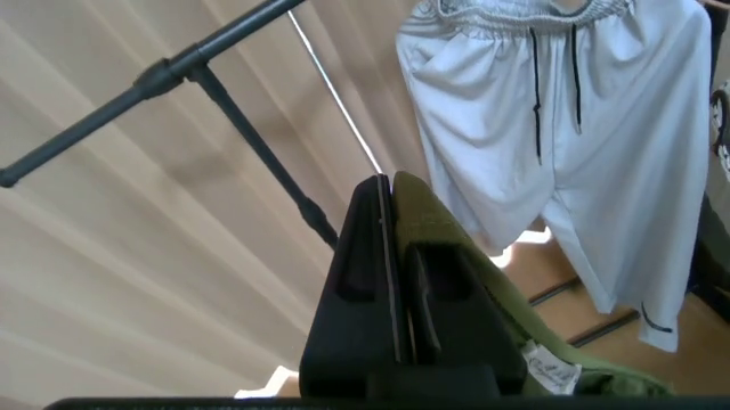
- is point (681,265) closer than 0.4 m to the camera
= nope
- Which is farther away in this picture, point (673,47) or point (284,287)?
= point (284,287)
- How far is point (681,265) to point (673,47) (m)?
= 0.389
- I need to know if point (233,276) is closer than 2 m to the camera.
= yep
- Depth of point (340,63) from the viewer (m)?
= 0.734
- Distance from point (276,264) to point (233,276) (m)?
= 0.121
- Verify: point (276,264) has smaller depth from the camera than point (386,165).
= nope
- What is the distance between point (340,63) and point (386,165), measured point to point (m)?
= 0.278
